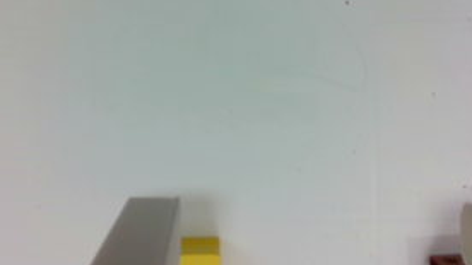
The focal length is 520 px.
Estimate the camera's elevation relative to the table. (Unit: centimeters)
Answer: 33.1 cm
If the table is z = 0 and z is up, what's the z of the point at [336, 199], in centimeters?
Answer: 0.0 cm
